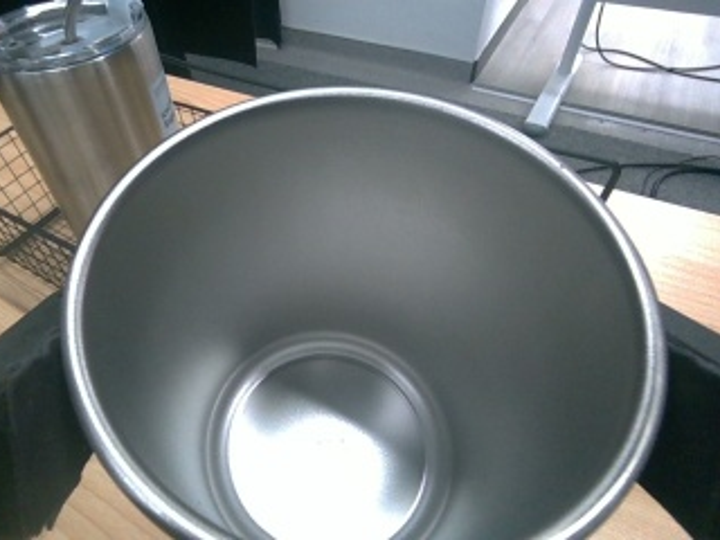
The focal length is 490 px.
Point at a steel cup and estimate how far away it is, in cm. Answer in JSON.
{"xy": [363, 327], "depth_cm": 11.4}
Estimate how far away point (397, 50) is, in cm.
177.8
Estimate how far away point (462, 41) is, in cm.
163.1
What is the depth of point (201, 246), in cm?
9.2
